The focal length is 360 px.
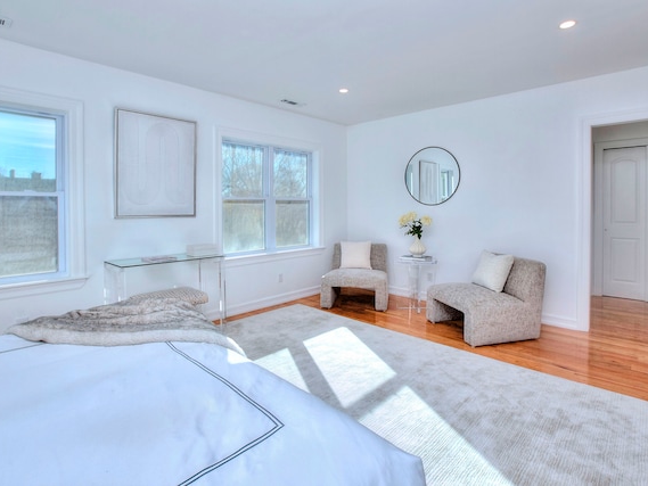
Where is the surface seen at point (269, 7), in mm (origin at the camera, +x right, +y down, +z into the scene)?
(-349, -1510, 2333)

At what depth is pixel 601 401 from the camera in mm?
2274

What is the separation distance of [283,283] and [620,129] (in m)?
5.07

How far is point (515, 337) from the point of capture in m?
3.34

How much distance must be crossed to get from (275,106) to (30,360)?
3.88 m

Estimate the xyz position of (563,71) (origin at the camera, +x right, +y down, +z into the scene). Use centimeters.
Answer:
(224, -161, 337)

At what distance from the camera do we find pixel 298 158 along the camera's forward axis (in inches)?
205

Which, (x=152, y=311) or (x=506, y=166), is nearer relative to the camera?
(x=152, y=311)

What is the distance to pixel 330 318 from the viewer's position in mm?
4124

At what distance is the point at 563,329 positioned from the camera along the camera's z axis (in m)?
3.73

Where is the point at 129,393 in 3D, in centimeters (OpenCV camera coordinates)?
(-58, 45, 110)

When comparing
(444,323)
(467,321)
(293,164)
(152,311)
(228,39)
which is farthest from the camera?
(293,164)

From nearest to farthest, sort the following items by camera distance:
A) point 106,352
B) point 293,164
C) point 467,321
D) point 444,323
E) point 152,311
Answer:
point 106,352 < point 152,311 < point 467,321 < point 444,323 < point 293,164

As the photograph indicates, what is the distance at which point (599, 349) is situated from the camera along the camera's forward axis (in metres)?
3.14

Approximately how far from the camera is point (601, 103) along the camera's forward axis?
3.51 m

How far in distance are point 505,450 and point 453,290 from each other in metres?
1.99

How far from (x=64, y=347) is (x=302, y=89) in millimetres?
3286

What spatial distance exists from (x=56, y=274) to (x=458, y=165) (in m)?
4.40

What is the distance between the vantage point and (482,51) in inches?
116

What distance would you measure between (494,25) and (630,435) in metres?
2.67

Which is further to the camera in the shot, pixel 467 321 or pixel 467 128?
pixel 467 128

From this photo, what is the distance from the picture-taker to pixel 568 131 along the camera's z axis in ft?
12.1

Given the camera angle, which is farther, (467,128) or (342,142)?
(342,142)
